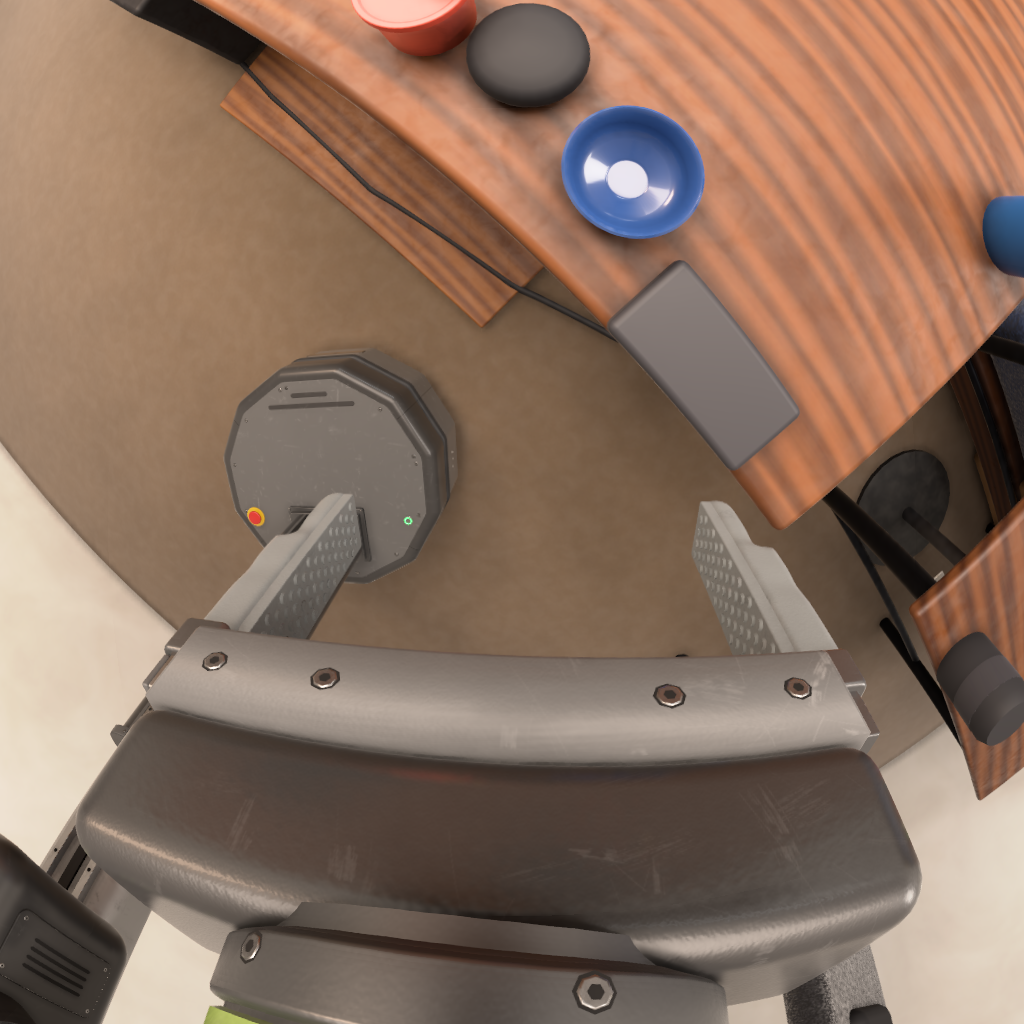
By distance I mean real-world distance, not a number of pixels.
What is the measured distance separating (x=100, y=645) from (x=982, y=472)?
295.1 centimetres

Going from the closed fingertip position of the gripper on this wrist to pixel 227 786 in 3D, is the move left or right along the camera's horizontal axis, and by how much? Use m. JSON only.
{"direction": "left", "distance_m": 0.039}

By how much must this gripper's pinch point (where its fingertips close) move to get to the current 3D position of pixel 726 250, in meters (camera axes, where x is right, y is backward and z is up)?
(0.180, -0.213, 0.228)

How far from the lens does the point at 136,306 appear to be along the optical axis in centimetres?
112.2

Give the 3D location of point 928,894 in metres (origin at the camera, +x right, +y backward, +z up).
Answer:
(1.675, -1.161, -1.539)

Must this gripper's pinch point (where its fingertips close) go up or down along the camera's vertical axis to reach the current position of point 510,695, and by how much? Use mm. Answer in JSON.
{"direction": "down", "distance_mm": 22}

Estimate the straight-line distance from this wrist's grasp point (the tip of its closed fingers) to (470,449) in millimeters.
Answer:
1112

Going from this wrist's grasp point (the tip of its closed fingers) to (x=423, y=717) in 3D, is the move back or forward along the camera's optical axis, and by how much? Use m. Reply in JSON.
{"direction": "back", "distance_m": 0.099}

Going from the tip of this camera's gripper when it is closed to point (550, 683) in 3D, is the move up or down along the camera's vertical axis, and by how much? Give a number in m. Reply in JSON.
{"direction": "down", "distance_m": 0.021}

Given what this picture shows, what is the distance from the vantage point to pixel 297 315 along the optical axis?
113.1 centimetres

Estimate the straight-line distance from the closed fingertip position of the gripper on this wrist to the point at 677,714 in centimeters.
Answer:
10.4

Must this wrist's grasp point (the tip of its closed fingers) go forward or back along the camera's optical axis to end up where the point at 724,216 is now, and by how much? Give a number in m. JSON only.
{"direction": "forward", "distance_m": 0.199}

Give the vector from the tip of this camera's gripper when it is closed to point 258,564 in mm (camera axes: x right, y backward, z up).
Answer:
(-70, 41, -10)

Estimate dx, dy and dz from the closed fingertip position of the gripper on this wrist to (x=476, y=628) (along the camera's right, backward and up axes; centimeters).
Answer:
(-11.0, -134.2, -34.3)

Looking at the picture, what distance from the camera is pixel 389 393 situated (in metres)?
0.954

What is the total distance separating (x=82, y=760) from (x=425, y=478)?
1414 millimetres

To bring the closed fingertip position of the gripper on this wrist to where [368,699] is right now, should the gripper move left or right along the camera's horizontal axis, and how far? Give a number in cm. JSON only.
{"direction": "left", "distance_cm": 2.4}

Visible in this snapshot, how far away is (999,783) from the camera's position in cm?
75.5

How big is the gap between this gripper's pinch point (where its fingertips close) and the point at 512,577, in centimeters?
126.4

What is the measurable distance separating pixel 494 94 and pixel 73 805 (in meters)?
1.853
